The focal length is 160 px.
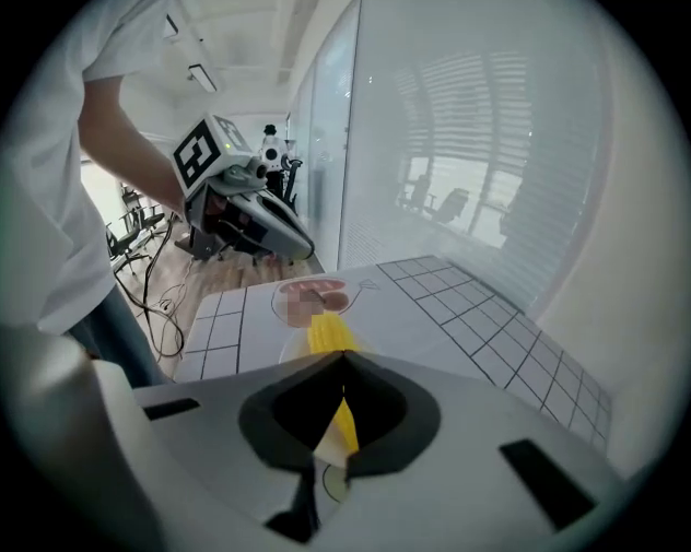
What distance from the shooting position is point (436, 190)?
43.4 cm

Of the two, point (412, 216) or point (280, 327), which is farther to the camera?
point (412, 216)

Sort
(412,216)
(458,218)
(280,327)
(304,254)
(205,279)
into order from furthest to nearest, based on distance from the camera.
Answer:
(205,279), (412,216), (458,218), (280,327), (304,254)

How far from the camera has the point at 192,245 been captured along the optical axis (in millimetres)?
164

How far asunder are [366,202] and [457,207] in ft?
1.620

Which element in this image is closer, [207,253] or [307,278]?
[207,253]

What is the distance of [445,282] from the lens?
0.349 metres

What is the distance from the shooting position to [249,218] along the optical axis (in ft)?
0.447

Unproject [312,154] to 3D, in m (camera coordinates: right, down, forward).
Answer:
(-0.355, -1.300, 1.499)

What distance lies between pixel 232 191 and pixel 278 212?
81 mm

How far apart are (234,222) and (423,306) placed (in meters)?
0.309

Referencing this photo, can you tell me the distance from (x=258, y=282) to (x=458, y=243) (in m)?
1.493

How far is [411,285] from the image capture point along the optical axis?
0.334 metres

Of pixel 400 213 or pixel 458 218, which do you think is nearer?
pixel 458 218

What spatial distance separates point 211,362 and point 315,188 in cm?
176.1

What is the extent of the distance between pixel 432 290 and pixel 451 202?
0.280 meters

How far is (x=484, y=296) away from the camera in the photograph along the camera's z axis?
1.009 ft

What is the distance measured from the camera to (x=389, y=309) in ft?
0.896

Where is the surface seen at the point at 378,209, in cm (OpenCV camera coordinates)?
(15.5, -30.8, 72.0)

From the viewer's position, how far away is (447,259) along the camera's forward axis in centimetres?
45.5

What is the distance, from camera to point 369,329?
0.781ft

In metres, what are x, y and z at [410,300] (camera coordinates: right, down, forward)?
(0.122, 0.045, 0.296)

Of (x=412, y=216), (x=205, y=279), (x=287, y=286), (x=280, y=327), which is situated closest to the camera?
(x=280, y=327)
